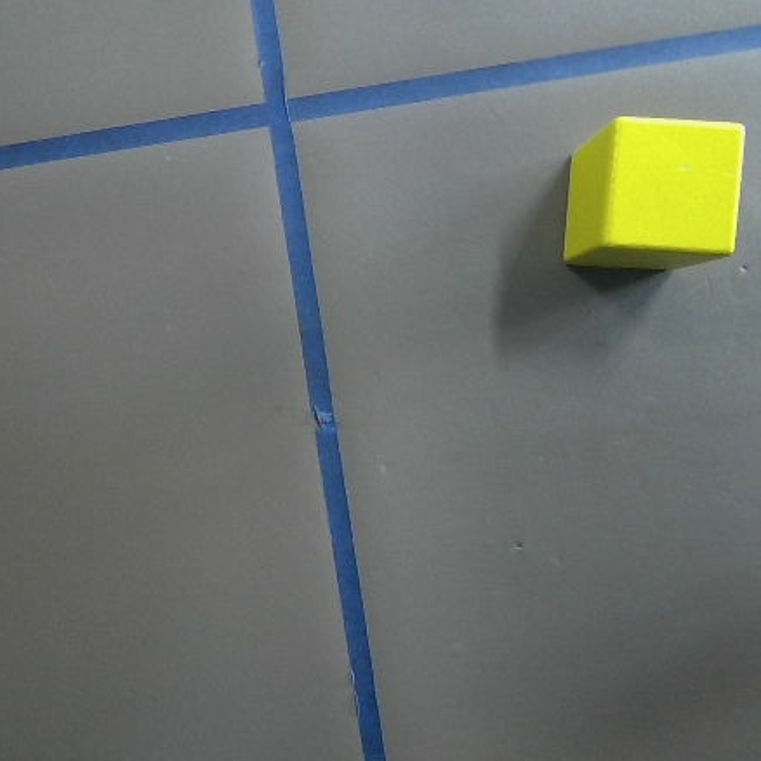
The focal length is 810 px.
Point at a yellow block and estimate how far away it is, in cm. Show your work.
Pixel: (654, 204)
Opposite edges: (570, 188), (740, 199)
Span in the image = √((740 - 570)² + (199 - 188)²) = 170 px
Physical span ≈ 6.4 cm
Depth = focal length · physical span / span in the image = 810 · 6.4 / 170 = 30.5 cm
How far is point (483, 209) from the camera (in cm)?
34.6
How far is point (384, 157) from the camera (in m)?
0.34
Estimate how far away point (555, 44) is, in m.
0.34
